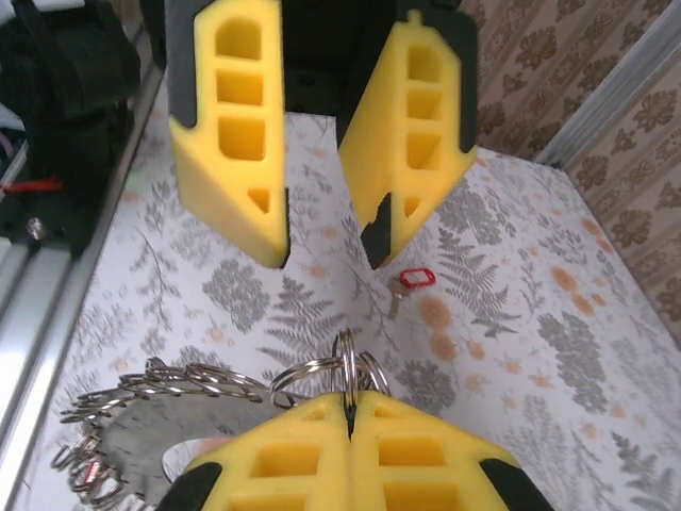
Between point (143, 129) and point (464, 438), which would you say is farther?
point (143, 129)

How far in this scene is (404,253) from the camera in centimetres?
48.2

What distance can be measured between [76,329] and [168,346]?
66 millimetres

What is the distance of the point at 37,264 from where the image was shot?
0.325 meters

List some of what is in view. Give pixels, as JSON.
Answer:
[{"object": "keyring", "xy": [347, 367]}]

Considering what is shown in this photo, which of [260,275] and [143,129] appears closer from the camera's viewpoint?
[260,275]

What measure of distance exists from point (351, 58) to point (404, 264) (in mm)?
342

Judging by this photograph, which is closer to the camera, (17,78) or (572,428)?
(17,78)

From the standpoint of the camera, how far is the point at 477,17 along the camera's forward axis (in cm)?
62.9

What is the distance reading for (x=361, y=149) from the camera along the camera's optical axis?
0.431ft

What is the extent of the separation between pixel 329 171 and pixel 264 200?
43.7 cm

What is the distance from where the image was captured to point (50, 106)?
298 millimetres

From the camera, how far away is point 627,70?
702 millimetres

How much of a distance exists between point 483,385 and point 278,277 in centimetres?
22.5

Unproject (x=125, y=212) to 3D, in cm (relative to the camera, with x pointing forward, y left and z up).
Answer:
(38.3, 20.3, 4.0)

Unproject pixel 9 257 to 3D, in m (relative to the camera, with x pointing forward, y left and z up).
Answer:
(0.320, 0.261, -0.002)

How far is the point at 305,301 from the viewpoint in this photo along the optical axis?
39.1cm

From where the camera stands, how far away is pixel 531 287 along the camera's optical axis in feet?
1.723
